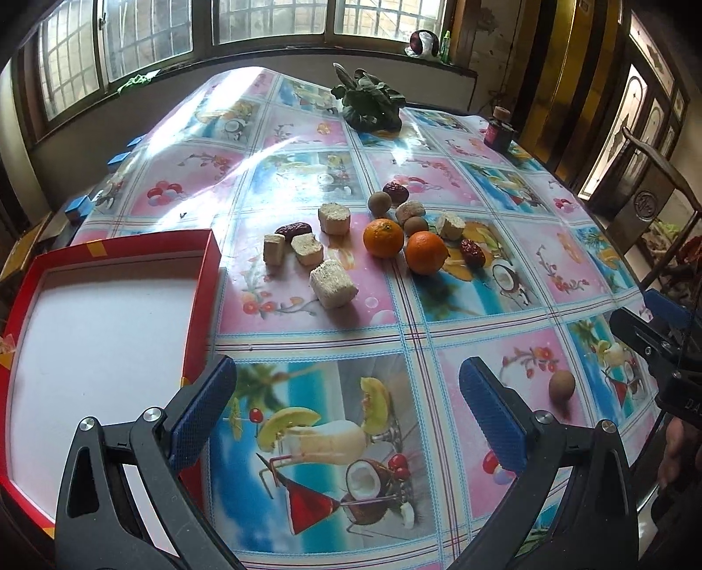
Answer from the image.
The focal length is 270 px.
(1) in the frame, does the pale cut sugarcane chunks sit left or right of the wrinkled dark red date?
Solution: left
(2) Does the pale cut sugarcane chunks measure over 2.4 inches across? Write 1 for yes and 0 for no.
Solution: 0
